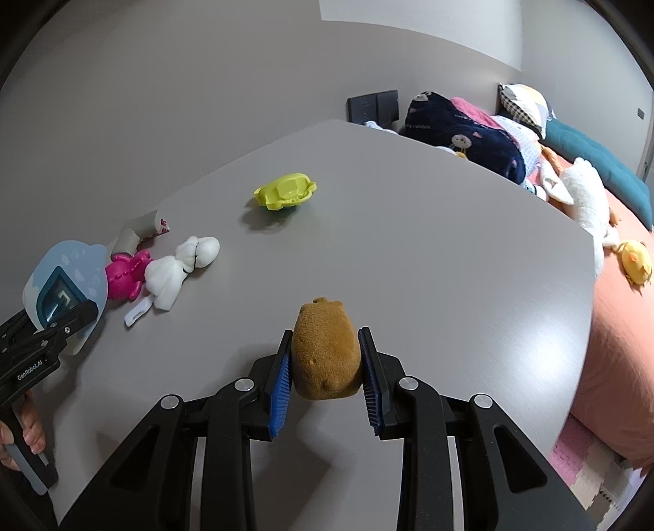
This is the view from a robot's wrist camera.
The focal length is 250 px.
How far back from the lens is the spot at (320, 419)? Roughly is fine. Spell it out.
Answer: Twelve centimetres
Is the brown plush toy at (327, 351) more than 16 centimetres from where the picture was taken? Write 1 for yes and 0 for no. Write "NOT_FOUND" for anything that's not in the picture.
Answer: 0
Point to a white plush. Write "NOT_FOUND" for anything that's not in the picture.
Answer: (179, 271)
